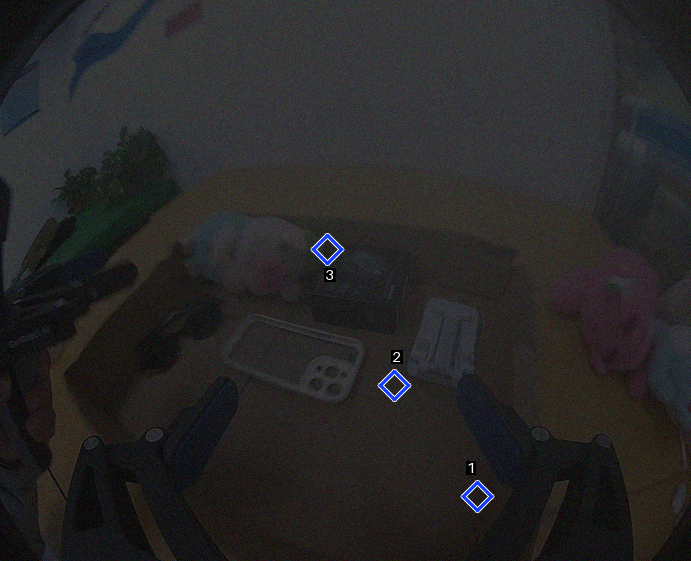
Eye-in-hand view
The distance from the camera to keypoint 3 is 35 centimeters.
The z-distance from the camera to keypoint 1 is 16 centimeters.
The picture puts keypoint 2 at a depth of 25 centimeters.
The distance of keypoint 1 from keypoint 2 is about 14 centimeters.
